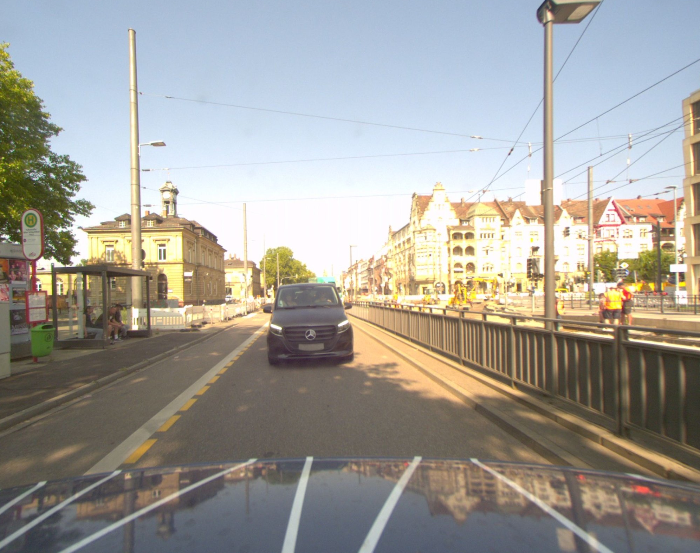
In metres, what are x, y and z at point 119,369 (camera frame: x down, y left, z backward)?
(2.15, 5.36, -6.67)

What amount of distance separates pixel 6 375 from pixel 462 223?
76.5 meters

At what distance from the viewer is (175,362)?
8.02 meters

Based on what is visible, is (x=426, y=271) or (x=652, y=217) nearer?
(x=426, y=271)

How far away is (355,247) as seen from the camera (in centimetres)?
2155

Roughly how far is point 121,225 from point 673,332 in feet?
162

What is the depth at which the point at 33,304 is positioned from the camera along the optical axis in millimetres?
6396

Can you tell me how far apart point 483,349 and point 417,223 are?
73.1 meters

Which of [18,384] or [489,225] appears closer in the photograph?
[18,384]

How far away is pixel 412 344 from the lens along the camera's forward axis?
8505mm

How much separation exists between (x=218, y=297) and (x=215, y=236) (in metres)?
10.4

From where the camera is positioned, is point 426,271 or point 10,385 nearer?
point 10,385

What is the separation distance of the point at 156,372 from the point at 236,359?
6.53ft

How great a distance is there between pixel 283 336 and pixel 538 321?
19.5 meters

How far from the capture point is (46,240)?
20072 mm

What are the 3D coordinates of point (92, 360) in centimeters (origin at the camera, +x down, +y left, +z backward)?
(219, 670, -741)

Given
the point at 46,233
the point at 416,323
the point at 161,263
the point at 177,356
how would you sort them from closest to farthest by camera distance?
the point at 416,323 < the point at 177,356 < the point at 46,233 < the point at 161,263

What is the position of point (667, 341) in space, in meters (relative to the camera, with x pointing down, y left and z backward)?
(2.04, -9.53, -10.97)

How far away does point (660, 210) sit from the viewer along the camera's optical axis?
84.0 meters

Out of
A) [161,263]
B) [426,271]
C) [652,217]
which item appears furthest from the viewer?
[652,217]

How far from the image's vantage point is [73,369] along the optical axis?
6.47 meters

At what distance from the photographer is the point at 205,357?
28.4ft

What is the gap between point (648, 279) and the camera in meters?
73.3
